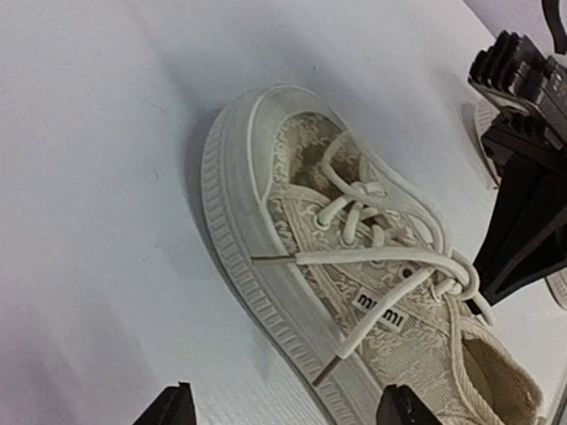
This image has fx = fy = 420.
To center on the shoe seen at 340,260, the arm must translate right.
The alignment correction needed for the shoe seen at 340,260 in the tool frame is 2.1 centimeters right and 2.1 centimeters down.
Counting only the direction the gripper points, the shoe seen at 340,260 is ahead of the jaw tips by 9.1 centimeters.
